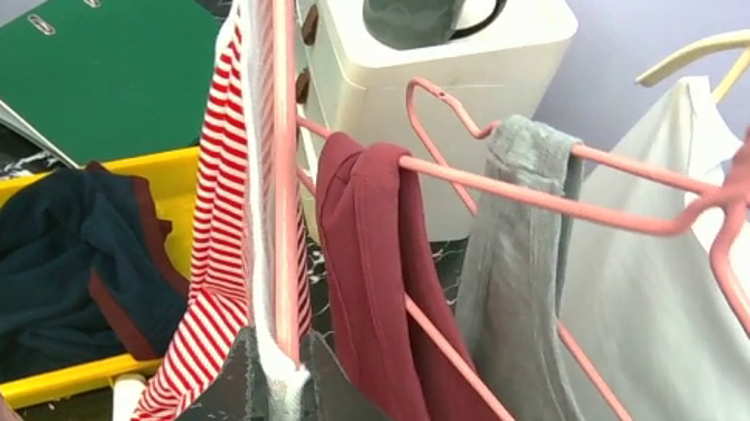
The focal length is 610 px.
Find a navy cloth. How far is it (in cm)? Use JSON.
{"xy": [65, 280], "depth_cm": 55.4}
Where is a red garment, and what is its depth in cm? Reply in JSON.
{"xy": [369, 201], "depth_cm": 24.8}
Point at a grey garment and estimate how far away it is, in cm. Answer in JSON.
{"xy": [516, 245], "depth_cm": 26.9}
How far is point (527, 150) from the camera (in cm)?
24.2
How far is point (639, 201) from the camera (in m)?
0.339
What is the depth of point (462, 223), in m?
0.698
